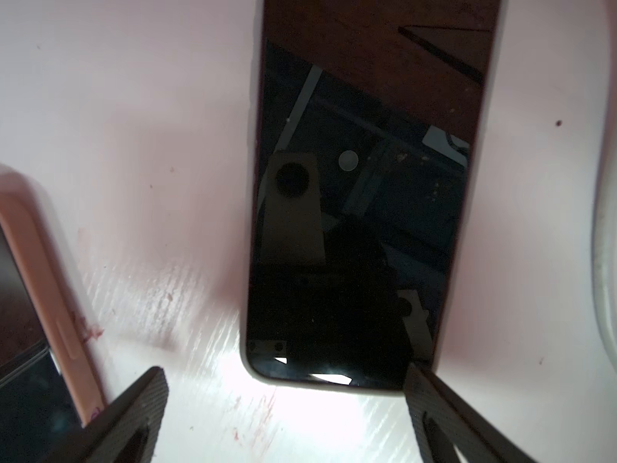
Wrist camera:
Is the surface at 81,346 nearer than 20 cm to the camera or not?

yes

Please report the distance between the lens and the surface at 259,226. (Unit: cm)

9.6

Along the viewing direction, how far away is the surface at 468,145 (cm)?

9.7

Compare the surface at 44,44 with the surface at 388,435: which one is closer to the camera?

surface at 44,44

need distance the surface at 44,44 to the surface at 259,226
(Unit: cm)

9.6

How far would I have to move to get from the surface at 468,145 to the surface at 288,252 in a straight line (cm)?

7.4

